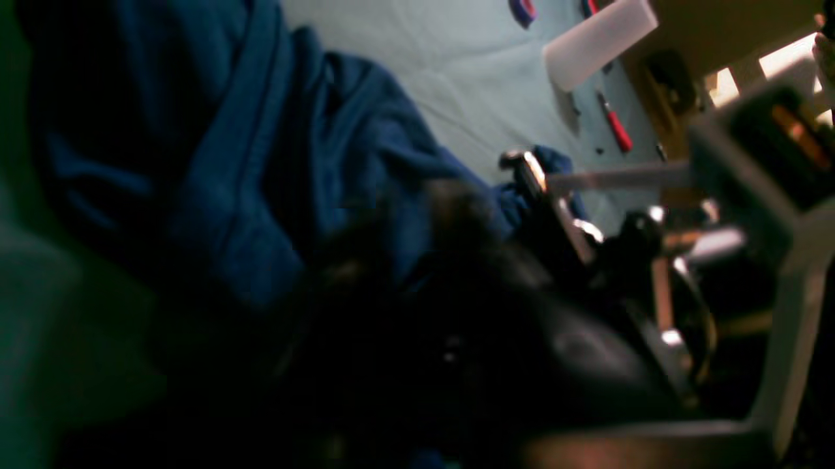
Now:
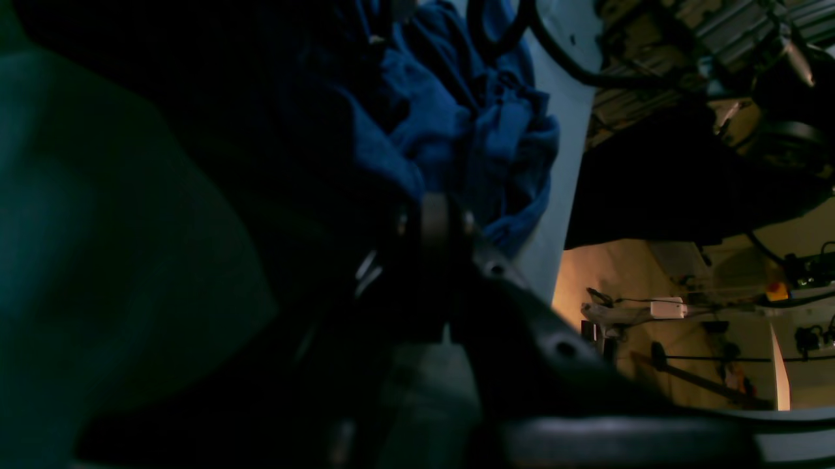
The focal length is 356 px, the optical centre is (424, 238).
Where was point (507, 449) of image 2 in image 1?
on the gripper
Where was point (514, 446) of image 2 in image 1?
on the gripper
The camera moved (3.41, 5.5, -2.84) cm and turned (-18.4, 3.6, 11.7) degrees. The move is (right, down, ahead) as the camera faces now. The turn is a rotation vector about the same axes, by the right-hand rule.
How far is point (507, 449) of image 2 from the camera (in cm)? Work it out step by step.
Same point in image 1: it moves with the camera, so can't triangulate
Depth: about 4.4 cm
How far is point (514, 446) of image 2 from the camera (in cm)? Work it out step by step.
Same point in image 1: it moves with the camera, so can't triangulate
Depth: about 4.4 cm
